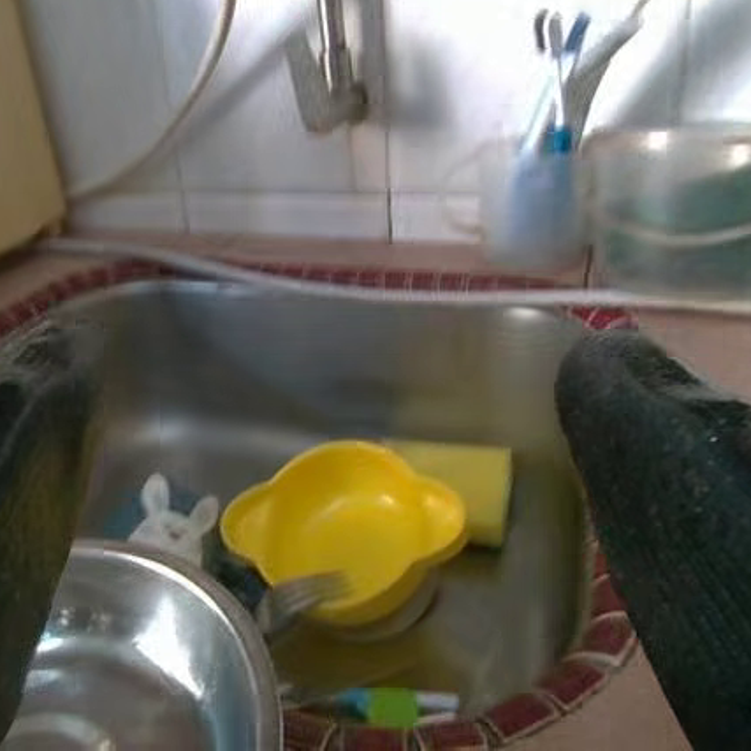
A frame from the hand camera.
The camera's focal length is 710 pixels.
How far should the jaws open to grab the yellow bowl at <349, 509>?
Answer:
109 mm
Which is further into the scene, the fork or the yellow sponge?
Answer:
The yellow sponge
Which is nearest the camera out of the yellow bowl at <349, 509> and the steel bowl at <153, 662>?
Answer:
The steel bowl
